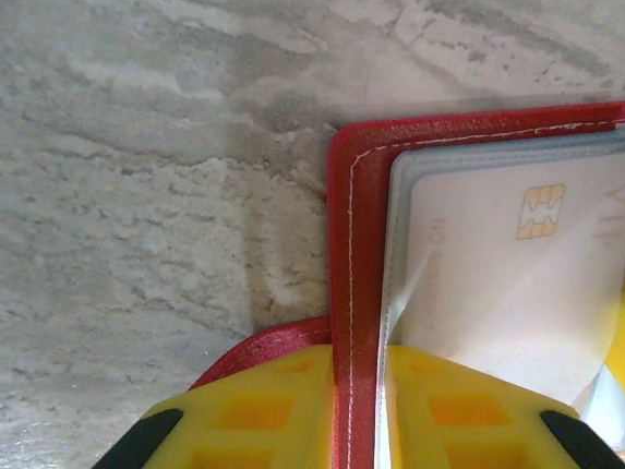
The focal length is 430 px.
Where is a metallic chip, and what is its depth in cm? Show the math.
Location: (540, 213)
Endpoints: (536, 237), (546, 185)
Apparent size = √((546 - 536)² + (237 - 185)²) = 53 px
Physical size ≈ 1.1 cm
Depth = focal length · physical size / apparent size = 430 · 1.1 / 53 = 8.9 cm
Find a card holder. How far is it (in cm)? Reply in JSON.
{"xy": [355, 274], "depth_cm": 8.1}
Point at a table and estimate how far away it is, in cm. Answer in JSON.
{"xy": [165, 109], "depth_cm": 6.2}
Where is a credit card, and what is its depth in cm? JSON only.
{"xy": [513, 295], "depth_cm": 9.0}
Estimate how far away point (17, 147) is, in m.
0.059
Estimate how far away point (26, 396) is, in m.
0.078
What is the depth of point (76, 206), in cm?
6.5
